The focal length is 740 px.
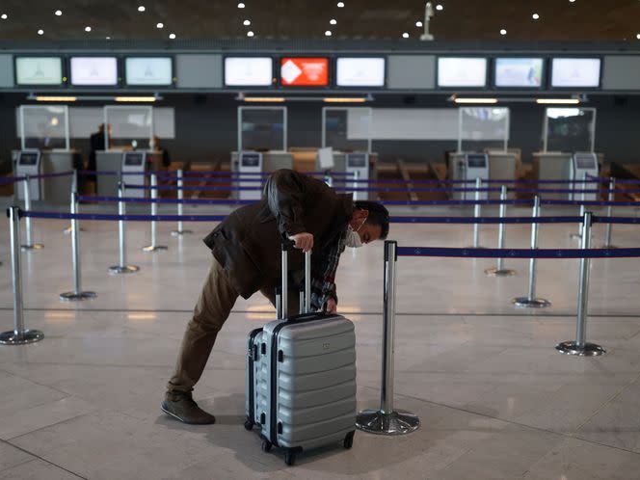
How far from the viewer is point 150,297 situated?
7559mm

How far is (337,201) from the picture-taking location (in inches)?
154

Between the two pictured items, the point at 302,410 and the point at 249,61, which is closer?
the point at 302,410

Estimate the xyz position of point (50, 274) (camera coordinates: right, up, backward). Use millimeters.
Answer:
(-3222, -409, -8794)

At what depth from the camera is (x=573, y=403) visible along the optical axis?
4.65 meters

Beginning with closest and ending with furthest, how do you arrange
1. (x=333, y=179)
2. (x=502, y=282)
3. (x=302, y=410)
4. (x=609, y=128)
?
(x=302, y=410) < (x=502, y=282) < (x=333, y=179) < (x=609, y=128)

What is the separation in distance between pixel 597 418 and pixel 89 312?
179 inches

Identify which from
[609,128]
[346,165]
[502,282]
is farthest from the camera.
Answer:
[609,128]

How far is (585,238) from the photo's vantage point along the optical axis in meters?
5.91

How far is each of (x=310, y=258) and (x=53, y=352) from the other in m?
2.61

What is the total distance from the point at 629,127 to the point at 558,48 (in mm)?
5148

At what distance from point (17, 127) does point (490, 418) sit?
21057 millimetres

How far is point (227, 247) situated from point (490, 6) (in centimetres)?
1385

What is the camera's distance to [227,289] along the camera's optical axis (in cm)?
408

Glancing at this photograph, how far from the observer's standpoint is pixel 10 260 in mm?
9661

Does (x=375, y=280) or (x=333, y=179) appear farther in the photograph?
(x=333, y=179)

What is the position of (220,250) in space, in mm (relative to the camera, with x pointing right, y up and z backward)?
(-539, -55, -3991)

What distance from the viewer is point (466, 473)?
366 cm

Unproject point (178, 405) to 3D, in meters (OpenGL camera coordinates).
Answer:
(-0.81, -0.95, -4.24)

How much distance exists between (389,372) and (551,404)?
3.76 feet

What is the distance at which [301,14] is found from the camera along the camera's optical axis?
17.2 metres

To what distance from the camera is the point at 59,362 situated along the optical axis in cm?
532

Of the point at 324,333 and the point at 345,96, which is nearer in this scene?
the point at 324,333
